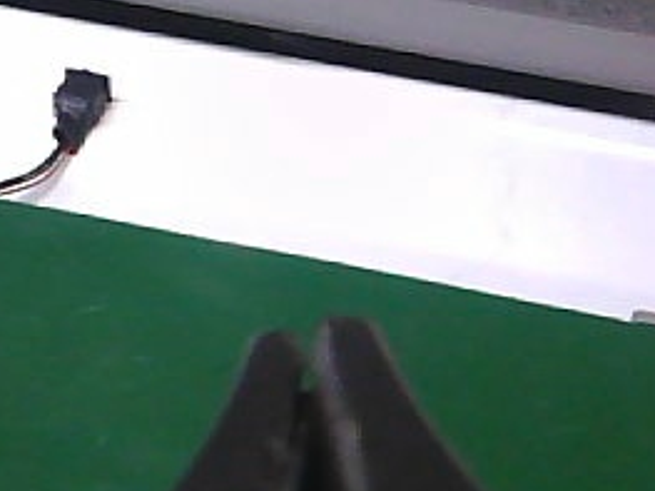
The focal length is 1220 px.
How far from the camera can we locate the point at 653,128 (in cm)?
55.3

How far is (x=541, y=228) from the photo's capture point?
51.0 centimetres

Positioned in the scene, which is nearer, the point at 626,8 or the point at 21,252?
the point at 21,252

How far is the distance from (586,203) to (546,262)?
40 mm

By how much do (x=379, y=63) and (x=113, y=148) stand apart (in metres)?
0.132

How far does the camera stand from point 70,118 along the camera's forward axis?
52.2 centimetres

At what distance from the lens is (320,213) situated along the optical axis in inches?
20.04

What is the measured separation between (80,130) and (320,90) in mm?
110

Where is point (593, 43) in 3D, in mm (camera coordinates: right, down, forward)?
(117, -88, 534)

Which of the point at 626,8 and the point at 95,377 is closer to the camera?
the point at 95,377

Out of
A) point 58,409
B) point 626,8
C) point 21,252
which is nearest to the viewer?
point 58,409

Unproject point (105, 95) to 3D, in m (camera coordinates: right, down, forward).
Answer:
(-0.098, -0.066, 0.536)

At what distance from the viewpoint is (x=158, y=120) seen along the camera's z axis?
0.538m

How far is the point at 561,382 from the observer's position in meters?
0.376

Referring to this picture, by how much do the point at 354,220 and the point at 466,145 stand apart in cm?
6.9

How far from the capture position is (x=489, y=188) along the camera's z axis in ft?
1.718

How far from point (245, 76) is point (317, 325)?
208mm

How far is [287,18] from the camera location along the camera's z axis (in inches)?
22.19

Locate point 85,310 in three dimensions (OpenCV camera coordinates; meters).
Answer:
(-0.074, 0.020, 0.382)

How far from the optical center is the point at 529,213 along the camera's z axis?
515 mm

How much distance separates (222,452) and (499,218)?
430 mm

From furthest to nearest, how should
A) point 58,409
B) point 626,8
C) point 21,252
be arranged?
point 626,8
point 21,252
point 58,409
